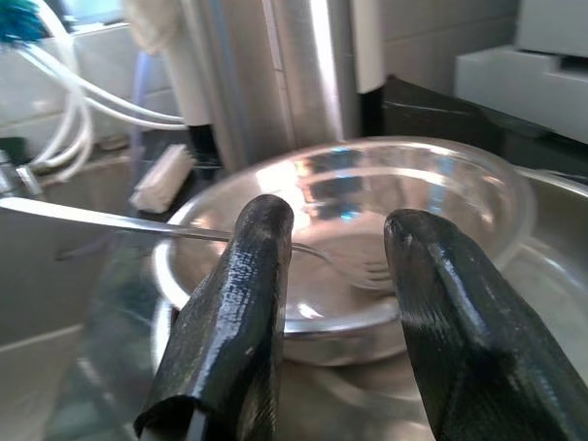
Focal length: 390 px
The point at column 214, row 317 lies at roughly two inches from the camera.
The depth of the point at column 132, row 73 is eighteen inches.
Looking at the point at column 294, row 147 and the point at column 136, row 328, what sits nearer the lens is the point at column 136, row 328.
